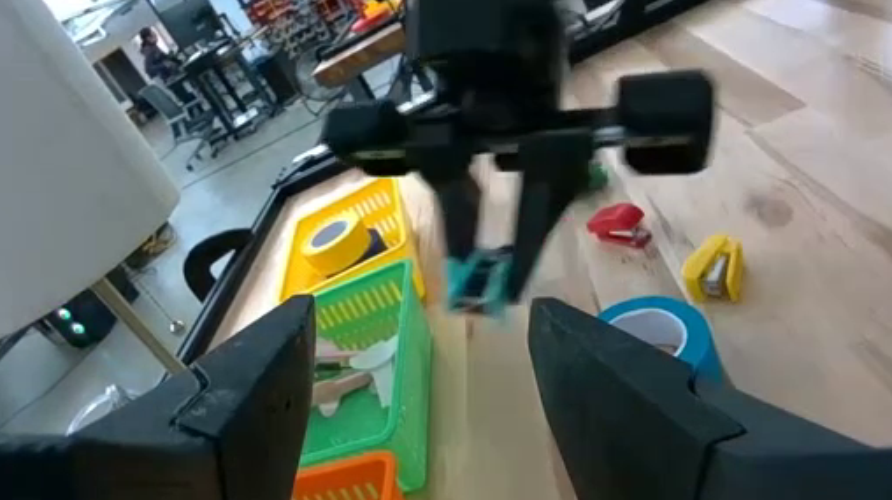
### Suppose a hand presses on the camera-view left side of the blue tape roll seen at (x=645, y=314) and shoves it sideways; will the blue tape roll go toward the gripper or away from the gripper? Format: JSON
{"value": "away from the gripper"}

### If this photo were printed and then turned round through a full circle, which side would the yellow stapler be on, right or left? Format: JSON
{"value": "right"}

